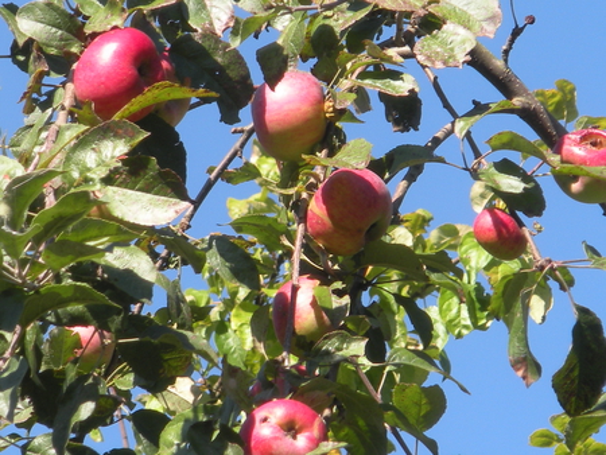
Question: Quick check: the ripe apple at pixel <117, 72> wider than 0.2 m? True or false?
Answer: False.

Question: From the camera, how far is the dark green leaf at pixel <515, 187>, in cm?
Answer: 106.3 cm.

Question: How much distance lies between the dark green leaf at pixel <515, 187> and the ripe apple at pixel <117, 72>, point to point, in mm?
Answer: 351 mm.

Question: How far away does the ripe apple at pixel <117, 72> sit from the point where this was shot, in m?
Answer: 1.013 m.

